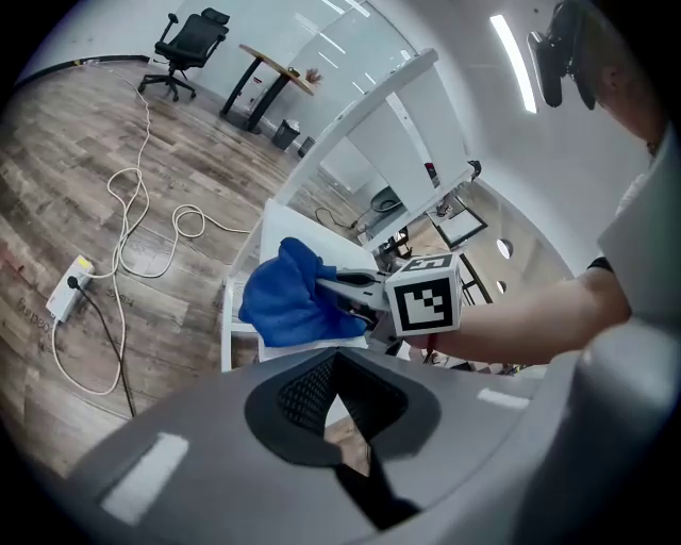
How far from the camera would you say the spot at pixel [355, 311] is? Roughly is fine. 20 cm.
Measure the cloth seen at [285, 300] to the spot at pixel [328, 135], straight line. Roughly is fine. 28 cm.
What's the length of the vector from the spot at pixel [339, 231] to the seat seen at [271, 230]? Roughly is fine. 133 cm.
